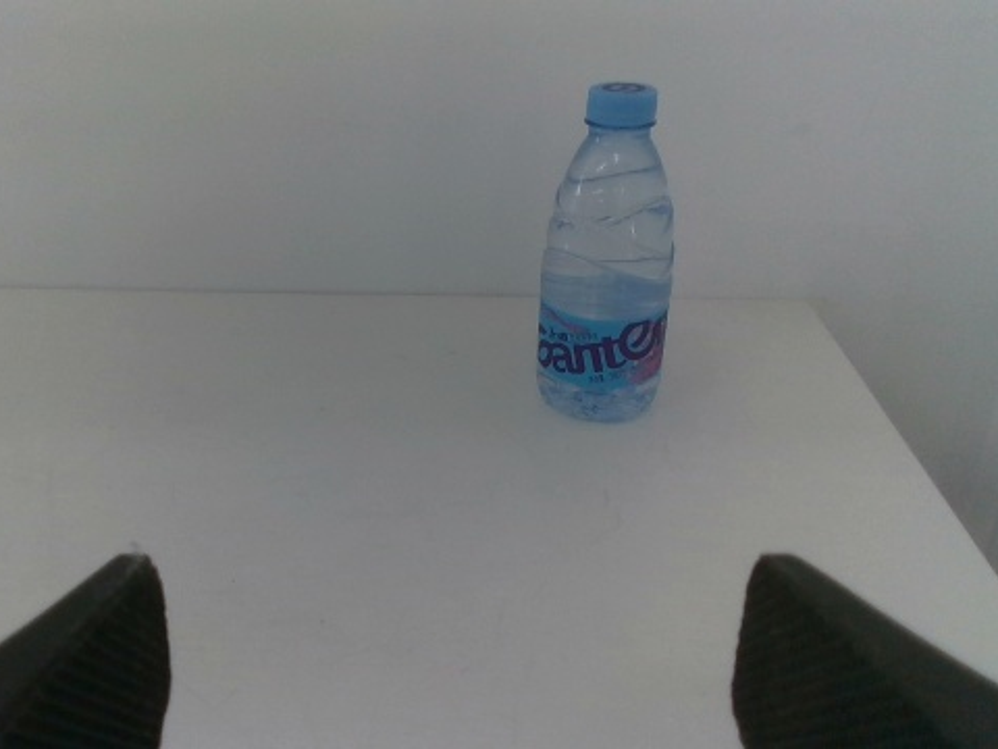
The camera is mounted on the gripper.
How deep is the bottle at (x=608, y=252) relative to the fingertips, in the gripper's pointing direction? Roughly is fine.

about 34 centimeters

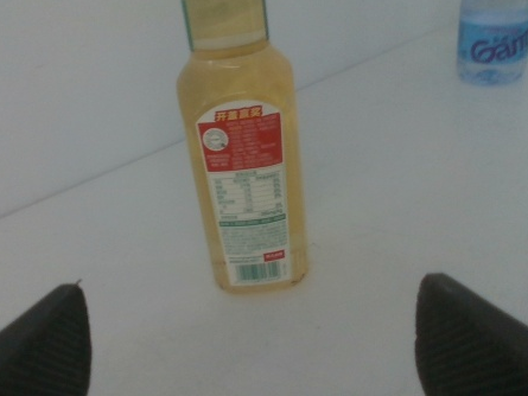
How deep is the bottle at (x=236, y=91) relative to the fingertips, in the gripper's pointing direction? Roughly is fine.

about 15 centimeters

